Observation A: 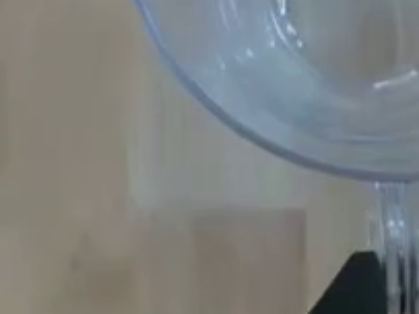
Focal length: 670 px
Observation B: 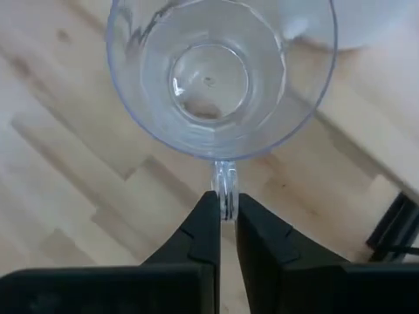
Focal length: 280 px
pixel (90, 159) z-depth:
0.339 meters
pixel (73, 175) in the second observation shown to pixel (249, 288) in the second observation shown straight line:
0.302 meters
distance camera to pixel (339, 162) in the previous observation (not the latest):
0.169 meters
